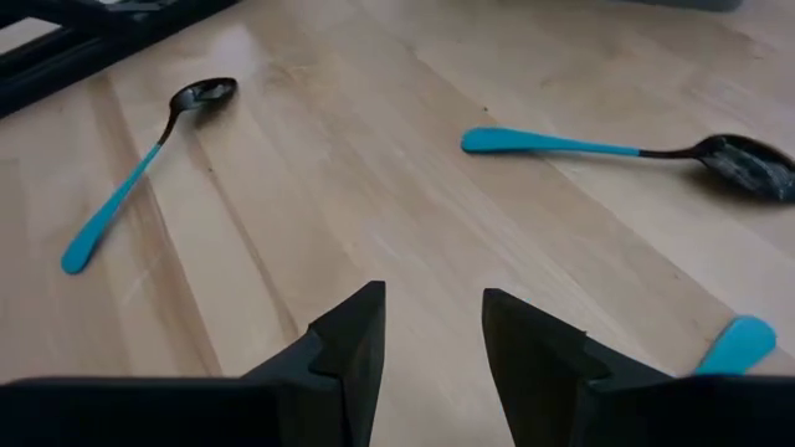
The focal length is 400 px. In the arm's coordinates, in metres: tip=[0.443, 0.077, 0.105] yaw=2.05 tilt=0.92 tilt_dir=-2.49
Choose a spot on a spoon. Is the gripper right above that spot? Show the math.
Spoon: at (208, 93)
Going straight down, the gripper lands at: (471, 375)
Gap right in the picture ≈ -0.195 m
Gap up in the picture ≈ 0.228 m
Picture right, in the arm's axes = (cos(yaw), sin(yaw)) = (cos(2.05), sin(2.05)) = (-0.461, 0.887)
Picture up, in the arm's axes = (-sin(yaw), cos(yaw)) = (-0.887, -0.461)
Move = gap right × picture right + gap up × picture up = -0.195 × (-0.461, 0.887) + 0.228 × (-0.887, -0.461) = (-0.112, -0.278) m
New position = tip + move = (0.443, 0.077) + (-0.112, -0.278) = (0.331, -0.201) m
Length of the move = √((-0.112)² + (-0.278)²) = 0.300 m
Lined up (within 0.02 m)? 0.300 ≥ 0.02, so no
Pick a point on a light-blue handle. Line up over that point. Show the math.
Light-blue handle: at (76, 258)
Going straight down, the gripper lands at: (471, 375)
Gap right in the picture ≈ -0.262 m
Gap up in the picture ≈ 0.083 m
Picture right, in the arm's axes = (cos(yaw), sin(yaw)) = (cos(2.05), sin(2.05)) = (-0.461, 0.887)
Picture up, in the arm's axes = (-sin(yaw), cos(yaw)) = (-0.887, -0.461)
Move = gap right × picture right + gap up × picture up = -0.262 × (-0.461, 0.887) + 0.083 × (-0.887, -0.461) = (0.047, -0.271) m
New position = tip + move = (0.443, 0.077) + (0.047, -0.271) = (0.490, -0.194) m
Length of the move = √(0.047² + (-0.271)²) = 0.275 m
Lined up before moving (within 0.02 m)? 0.275 ≥ 0.02, so no
